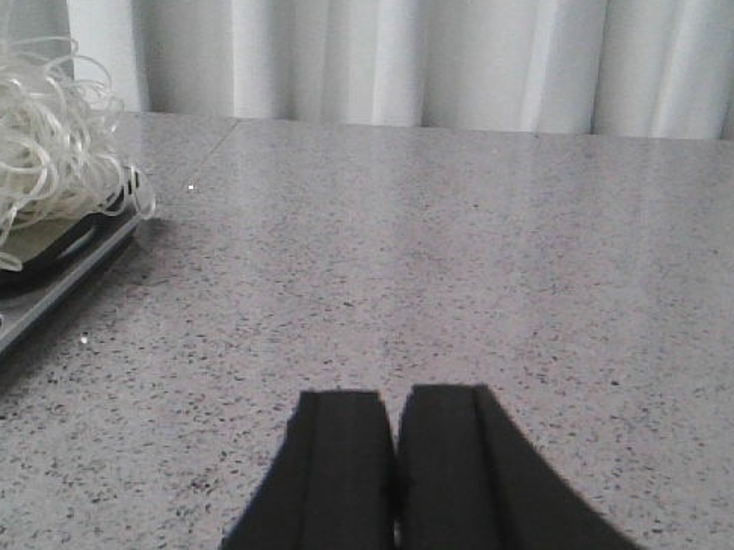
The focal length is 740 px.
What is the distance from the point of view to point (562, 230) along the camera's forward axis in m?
0.460

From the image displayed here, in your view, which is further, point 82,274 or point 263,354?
point 82,274

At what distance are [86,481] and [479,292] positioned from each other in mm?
207

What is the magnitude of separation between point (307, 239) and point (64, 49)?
1.412 ft

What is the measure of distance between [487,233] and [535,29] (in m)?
0.297

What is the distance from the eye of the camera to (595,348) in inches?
13.05

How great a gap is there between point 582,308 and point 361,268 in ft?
0.380

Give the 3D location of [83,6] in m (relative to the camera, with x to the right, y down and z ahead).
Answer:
(-0.253, -0.240, 0.664)

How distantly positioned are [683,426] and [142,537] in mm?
194

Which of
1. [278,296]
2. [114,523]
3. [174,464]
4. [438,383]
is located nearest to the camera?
[114,523]

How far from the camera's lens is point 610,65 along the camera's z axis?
68.7 centimetres

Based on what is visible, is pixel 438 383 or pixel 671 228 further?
pixel 671 228

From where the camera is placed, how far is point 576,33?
659mm

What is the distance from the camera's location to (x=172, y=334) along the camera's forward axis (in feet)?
1.078

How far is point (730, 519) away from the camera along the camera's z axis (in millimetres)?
240

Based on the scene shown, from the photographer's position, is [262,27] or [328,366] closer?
[328,366]

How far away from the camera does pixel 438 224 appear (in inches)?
18.22

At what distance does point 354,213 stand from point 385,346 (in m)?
0.164

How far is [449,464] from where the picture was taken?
0.090 meters

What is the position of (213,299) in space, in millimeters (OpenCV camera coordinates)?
(-74, 12, 360)

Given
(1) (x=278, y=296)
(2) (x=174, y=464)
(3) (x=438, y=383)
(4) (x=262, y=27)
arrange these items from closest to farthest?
1. (2) (x=174, y=464)
2. (3) (x=438, y=383)
3. (1) (x=278, y=296)
4. (4) (x=262, y=27)

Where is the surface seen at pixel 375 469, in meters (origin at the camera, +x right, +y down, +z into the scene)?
(0.001, 0.022, 0.087)

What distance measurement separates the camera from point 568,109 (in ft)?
2.256
